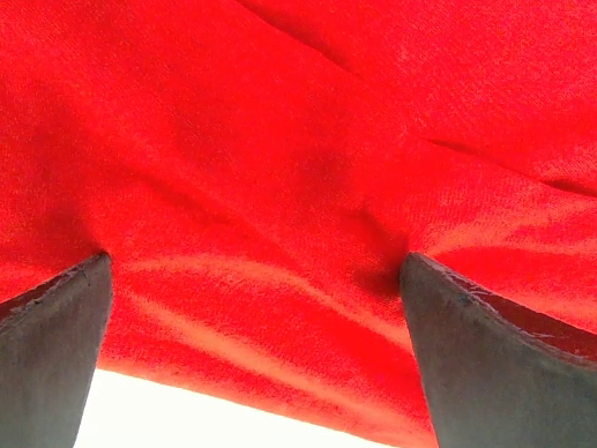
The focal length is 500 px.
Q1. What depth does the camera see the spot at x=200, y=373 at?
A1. 167 mm

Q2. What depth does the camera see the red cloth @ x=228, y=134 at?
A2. 136 mm

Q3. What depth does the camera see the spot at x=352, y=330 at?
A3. 172 mm

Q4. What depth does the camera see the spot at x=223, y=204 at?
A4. 142 mm

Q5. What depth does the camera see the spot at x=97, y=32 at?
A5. 118 mm

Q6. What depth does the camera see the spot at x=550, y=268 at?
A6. 176 mm

